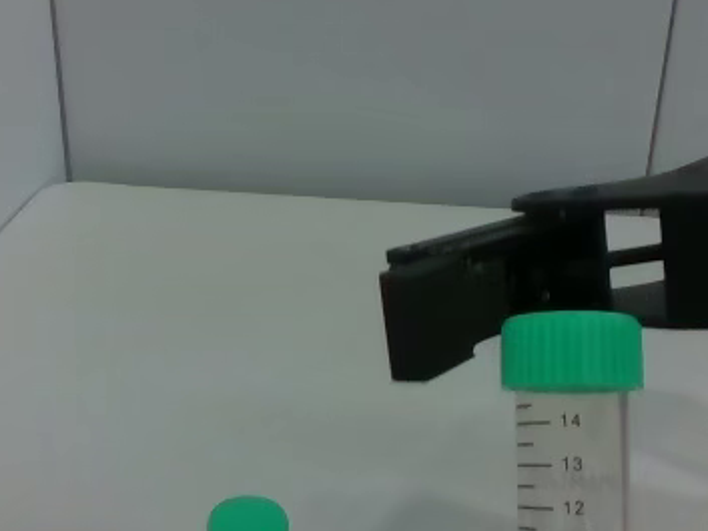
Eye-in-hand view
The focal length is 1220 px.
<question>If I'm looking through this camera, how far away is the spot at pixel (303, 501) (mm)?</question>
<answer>Looks like 503mm.</answer>
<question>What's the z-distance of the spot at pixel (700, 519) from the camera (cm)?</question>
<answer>Its depth is about 50.8cm.</answer>
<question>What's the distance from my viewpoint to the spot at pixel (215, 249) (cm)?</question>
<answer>The spot at pixel (215, 249) sits about 72.0cm away.</answer>
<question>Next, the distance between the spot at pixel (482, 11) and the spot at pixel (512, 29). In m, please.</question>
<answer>Around 0.021m, point to point.</answer>
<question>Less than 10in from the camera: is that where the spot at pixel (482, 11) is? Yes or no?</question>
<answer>no</answer>
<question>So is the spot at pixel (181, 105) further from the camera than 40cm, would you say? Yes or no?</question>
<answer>yes</answer>
